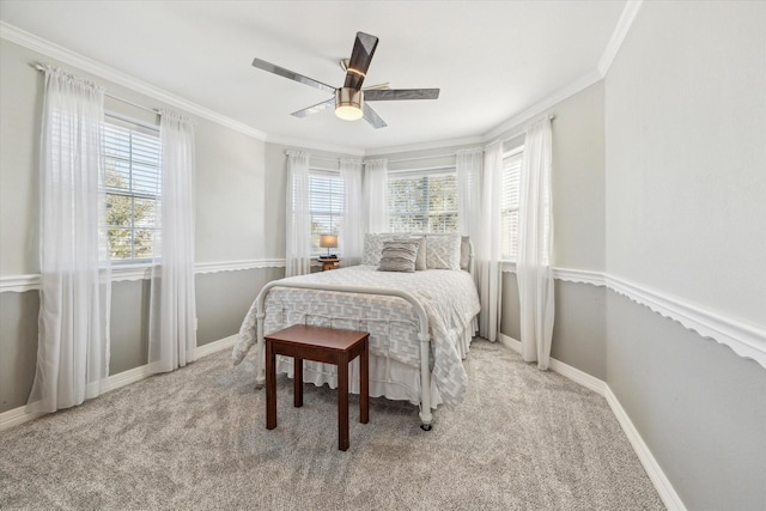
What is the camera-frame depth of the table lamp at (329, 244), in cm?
413.3
